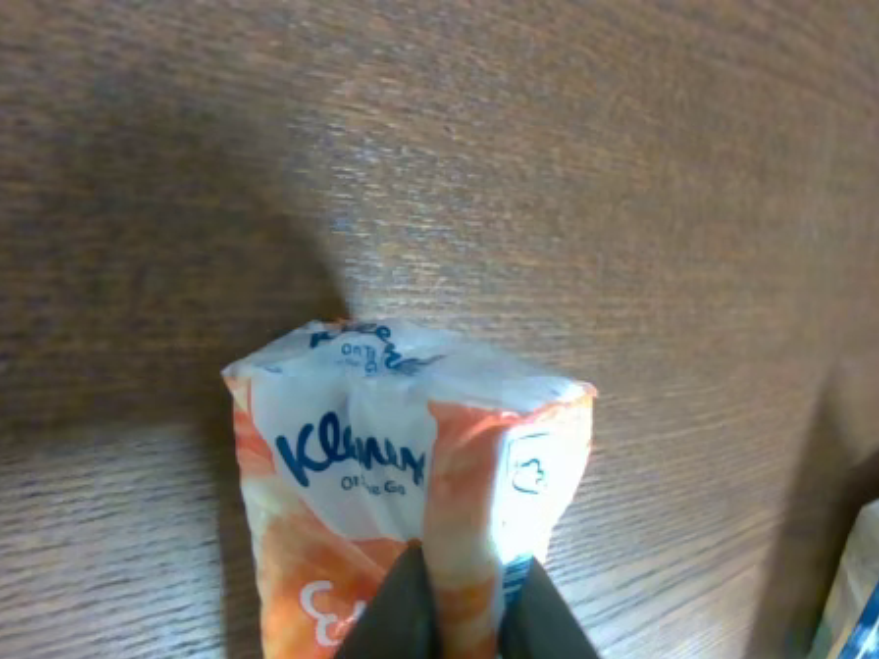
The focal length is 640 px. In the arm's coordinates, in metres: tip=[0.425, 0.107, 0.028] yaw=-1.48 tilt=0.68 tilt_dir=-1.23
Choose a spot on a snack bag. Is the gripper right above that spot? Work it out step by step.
Snack bag: at (413, 438)
Spot straight below the gripper: (350, 494)
Gap right in the image ≈ -0.011 m (as if seen from straight overhead; perspective puts the point's pixel right of the landing spot)
Gap up in the image ≈ 0.028 m
Image right, in the arm's axes = (cos(yaw), sin(yaw)) = (cos(-1.48), sin(-1.48)) = (0.091, -0.996)
Image up, in the arm's axes = (-sin(yaw), cos(yaw)) = (0.996, 0.091)
Move = gap right × image right + gap up × image up = -0.011 × (0.091, -0.996) + 0.028 × (0.996, 0.091) = (0.027, 0.014) m
Target = tip + move = (0.425, 0.107) + (0.027, 0.014) = (0.452, 0.121) m
Length of the move = √(0.027² + 0.014²) = 0.030 m
Lined up (within 0.02 m)? 0.030 ≥ 0.02, so no
